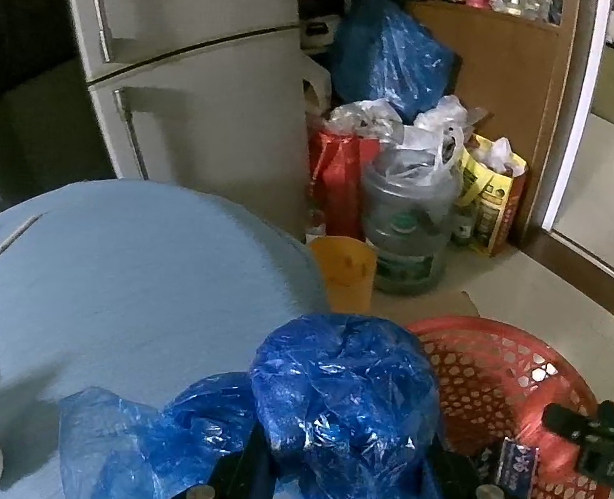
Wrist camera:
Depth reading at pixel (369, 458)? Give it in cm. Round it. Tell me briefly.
Looking through the camera, pixel (369, 458) is about 9 centimetres away.
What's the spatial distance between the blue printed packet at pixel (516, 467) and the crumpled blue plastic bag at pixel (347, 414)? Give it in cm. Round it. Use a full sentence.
A string stretched from the blue printed packet at pixel (516, 467) to the crumpled blue plastic bag at pixel (347, 414) would measure 30 centimetres.
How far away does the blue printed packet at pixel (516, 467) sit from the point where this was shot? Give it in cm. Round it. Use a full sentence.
In camera coordinates, the blue printed packet at pixel (516, 467) has a depth of 28 centimetres.
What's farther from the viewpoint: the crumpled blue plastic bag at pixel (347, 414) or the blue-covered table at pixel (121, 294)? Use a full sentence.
In terms of distance to the camera, between the crumpled blue plastic bag at pixel (347, 414) and the blue-covered table at pixel (121, 294) the larger belongs to the blue-covered table.
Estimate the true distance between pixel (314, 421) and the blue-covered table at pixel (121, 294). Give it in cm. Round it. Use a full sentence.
Measured in 3D, the distance from pixel (314, 421) to the blue-covered table at pixel (121, 294) is 28 centimetres.
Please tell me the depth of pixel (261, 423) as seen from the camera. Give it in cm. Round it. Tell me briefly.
From the lens, pixel (261, 423) is about 10 centimetres away.
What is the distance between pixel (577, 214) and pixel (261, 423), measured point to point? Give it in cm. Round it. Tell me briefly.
The distance separating pixel (577, 214) and pixel (261, 423) is roughly 181 centimetres.
